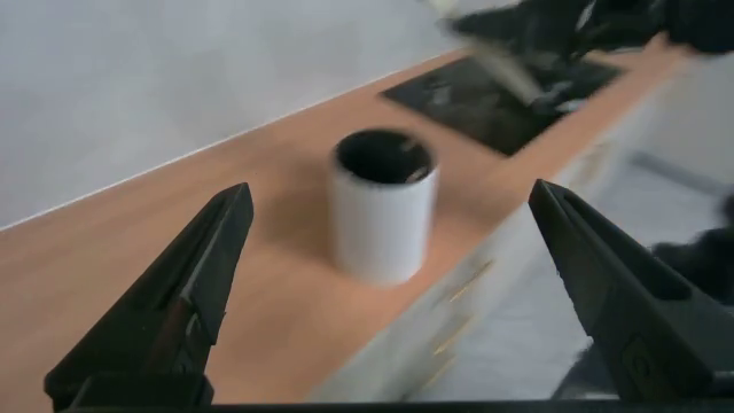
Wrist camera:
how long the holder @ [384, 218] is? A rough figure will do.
close to 0.23 metres
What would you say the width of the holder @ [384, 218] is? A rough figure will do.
I'd estimate 0.14 metres.
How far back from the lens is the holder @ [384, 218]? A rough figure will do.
I'd say 0.49 metres.
